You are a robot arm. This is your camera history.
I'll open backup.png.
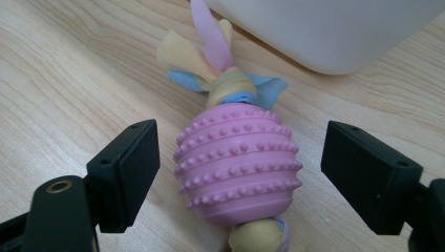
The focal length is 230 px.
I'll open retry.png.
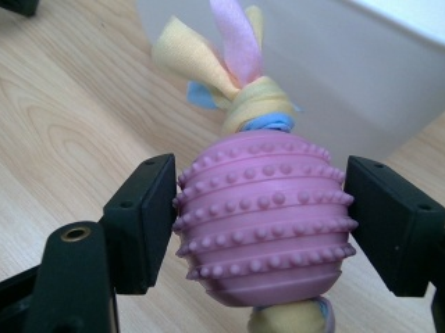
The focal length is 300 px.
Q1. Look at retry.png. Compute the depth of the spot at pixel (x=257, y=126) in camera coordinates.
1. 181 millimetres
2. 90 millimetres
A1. 2

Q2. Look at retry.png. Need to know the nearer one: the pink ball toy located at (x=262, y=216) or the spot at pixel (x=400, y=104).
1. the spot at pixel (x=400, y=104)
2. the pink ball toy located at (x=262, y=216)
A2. 2

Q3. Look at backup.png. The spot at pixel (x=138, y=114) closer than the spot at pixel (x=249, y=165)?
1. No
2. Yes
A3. 1

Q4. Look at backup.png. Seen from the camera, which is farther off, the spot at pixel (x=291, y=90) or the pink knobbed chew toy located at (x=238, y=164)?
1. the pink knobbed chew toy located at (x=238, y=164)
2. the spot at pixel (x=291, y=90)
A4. 2

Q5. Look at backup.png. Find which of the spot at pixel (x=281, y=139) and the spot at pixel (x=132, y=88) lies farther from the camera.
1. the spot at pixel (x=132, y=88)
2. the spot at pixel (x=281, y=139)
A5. 1

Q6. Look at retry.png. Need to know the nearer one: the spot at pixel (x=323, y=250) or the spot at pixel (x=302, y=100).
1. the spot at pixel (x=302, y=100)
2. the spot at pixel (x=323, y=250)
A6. 2

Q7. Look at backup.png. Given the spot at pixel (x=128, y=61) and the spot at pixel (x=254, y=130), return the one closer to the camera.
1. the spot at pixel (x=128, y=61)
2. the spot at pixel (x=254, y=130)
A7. 2

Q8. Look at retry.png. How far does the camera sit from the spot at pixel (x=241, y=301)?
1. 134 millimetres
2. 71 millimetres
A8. 2

